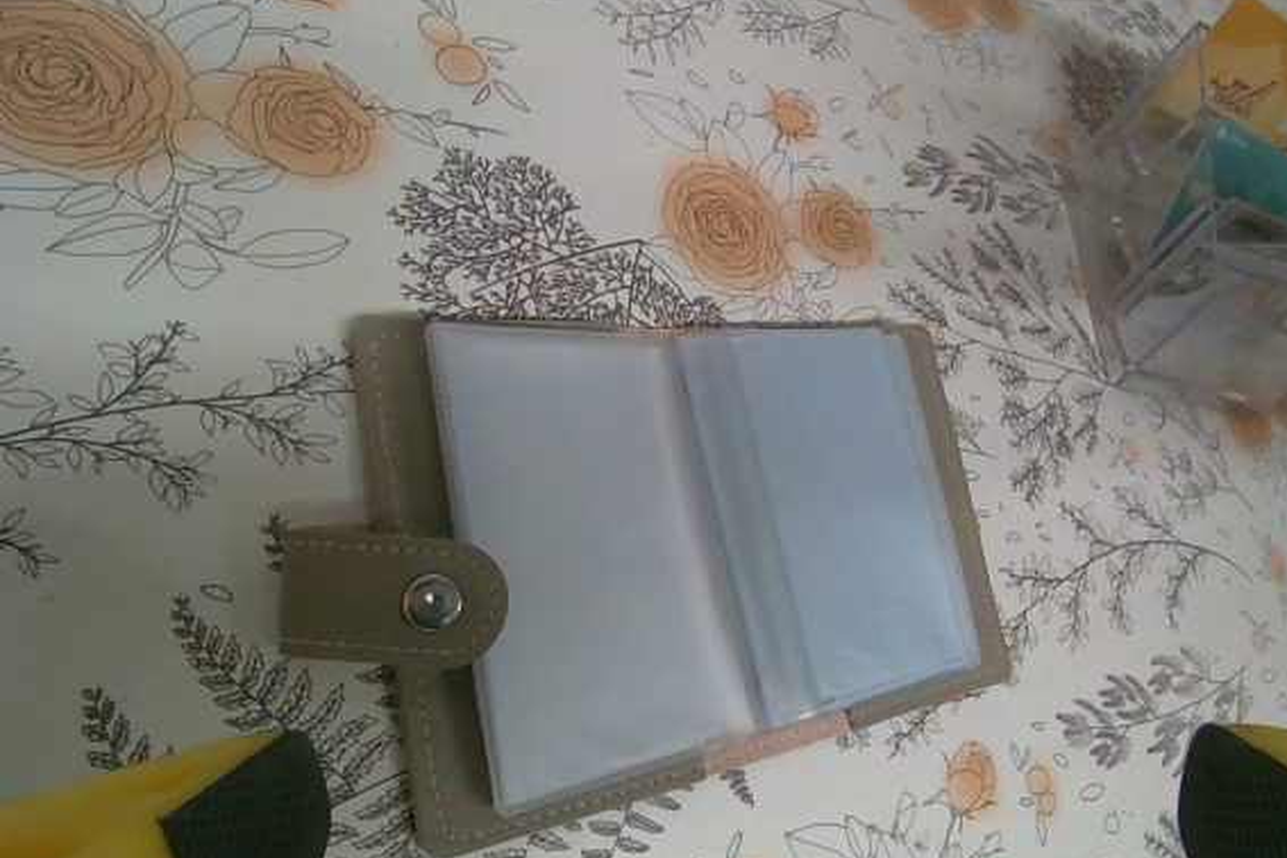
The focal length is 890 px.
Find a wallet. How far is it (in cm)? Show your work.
Position in the image: (663, 559)
Opposite edges: (566, 322), (676, 786)
Apparent span = √((676 - 566)² + (786 - 322)²) = 477 px
Real span ≈ 10.4 cm
Depth = focal length · real span / apparent span = 890 · 10.4 / 477 = 19.4 cm
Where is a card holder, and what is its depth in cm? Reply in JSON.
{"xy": [330, 566], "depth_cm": 14.4}
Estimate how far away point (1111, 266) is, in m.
0.33
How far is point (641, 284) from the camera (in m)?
0.22
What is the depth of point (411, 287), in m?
0.19
